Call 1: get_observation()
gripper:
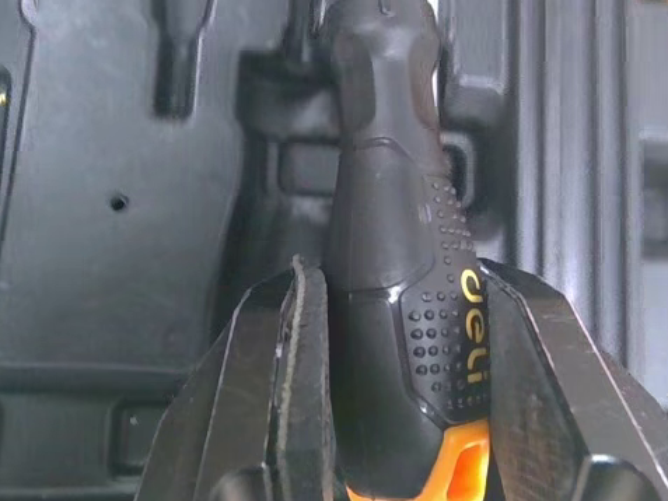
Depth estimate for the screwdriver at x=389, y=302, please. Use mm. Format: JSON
{"value_mm": 79}
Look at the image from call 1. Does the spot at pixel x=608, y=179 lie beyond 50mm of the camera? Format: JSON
{"value": true}
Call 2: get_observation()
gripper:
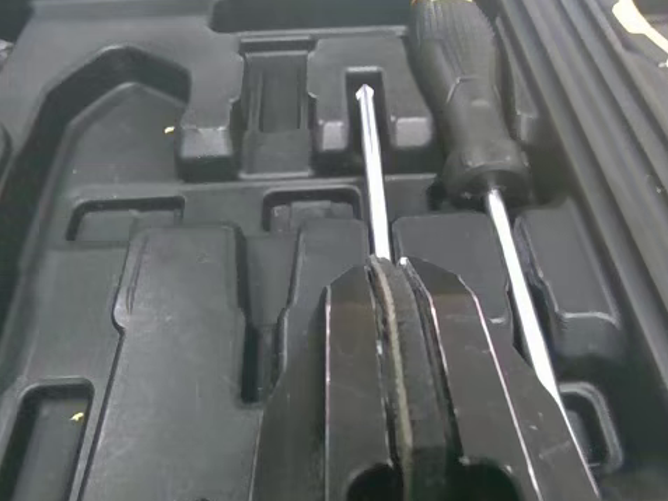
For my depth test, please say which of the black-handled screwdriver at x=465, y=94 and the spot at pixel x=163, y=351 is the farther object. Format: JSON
{"value": "black-handled screwdriver at x=465, y=94"}
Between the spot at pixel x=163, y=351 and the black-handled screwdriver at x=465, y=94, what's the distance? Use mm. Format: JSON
{"value_mm": 93}
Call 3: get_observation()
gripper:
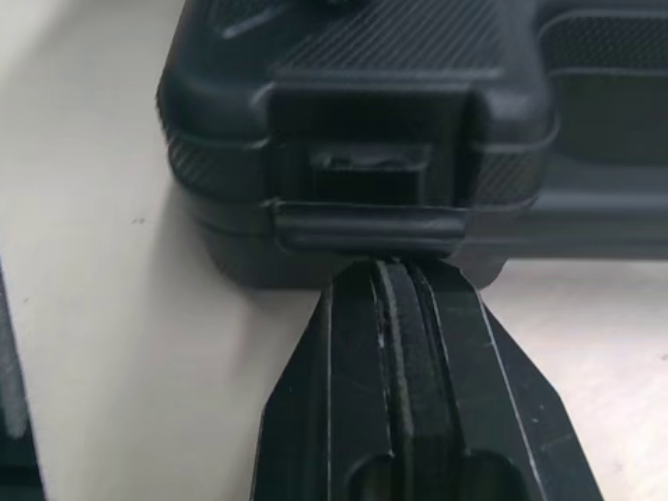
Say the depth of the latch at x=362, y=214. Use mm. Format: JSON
{"value_mm": 89}
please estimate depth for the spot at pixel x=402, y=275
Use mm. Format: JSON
{"value_mm": 78}
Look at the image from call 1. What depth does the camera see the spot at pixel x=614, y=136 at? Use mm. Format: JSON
{"value_mm": 113}
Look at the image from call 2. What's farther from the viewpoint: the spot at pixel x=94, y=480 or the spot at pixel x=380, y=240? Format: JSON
{"value": "spot at pixel x=380, y=240"}
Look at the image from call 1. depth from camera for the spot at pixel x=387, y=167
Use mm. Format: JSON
{"value_mm": 84}
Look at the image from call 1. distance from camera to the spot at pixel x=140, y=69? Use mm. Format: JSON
{"value_mm": 111}
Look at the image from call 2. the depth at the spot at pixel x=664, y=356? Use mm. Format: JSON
{"value_mm": 96}
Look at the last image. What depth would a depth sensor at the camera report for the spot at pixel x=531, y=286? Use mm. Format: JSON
{"value_mm": 124}
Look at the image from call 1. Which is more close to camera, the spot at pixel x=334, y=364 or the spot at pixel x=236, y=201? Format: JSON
{"value": "spot at pixel x=334, y=364"}
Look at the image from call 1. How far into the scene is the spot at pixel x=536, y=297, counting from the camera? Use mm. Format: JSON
{"value_mm": 75}
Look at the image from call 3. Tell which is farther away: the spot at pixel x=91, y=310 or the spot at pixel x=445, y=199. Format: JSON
{"value": "spot at pixel x=91, y=310"}
